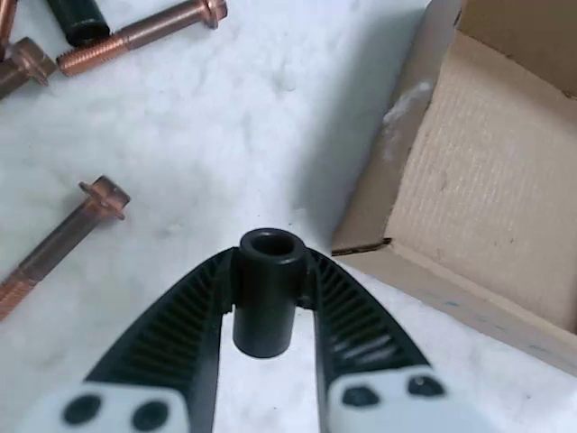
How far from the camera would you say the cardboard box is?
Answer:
The depth is 19.9 centimetres.
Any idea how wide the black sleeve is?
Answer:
That'd be about 2.0 centimetres.
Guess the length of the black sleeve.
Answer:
Maybe 4.1 centimetres.
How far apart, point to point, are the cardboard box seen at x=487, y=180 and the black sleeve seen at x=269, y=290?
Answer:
13.6 centimetres
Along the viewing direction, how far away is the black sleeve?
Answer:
It's 11.6 centimetres away.
